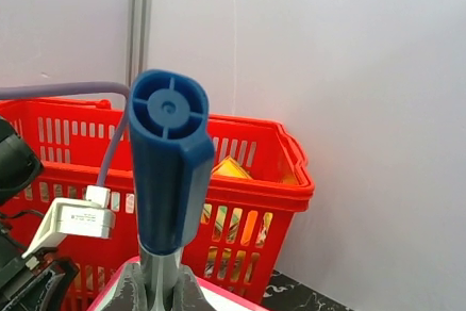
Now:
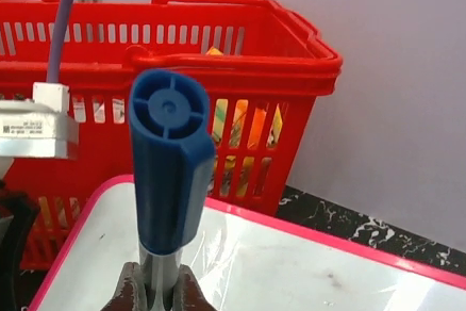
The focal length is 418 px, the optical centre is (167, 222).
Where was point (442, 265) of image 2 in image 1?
out of view
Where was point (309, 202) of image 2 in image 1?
[302, 293]
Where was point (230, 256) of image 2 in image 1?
out of view
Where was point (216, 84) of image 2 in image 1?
[217, 195]
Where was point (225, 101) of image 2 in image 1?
[224, 207]
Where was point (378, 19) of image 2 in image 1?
[361, 149]
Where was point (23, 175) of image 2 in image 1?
[65, 245]
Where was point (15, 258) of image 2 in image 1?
[55, 308]
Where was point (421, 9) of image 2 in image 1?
[394, 146]
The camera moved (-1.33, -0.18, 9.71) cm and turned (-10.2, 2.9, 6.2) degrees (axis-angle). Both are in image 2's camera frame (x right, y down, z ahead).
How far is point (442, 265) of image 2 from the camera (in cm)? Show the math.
Match in image 1: out of view, so can't triangulate
Estimated depth ≈ 48.4 cm
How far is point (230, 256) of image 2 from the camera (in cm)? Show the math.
Match in image 1: out of view, so can't triangulate
Estimated depth ≈ 22.0 cm
